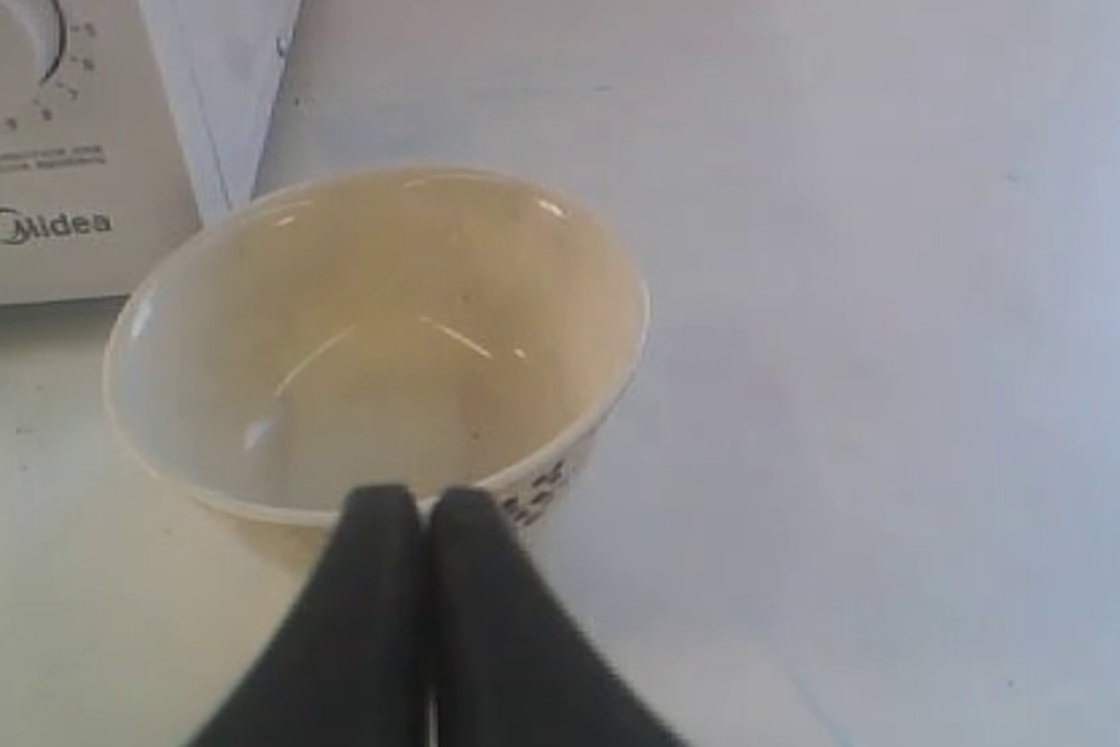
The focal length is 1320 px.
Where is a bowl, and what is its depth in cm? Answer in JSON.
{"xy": [380, 342], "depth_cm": 38.0}
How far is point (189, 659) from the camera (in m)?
0.322
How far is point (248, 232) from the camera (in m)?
0.362
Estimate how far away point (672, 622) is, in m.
0.311
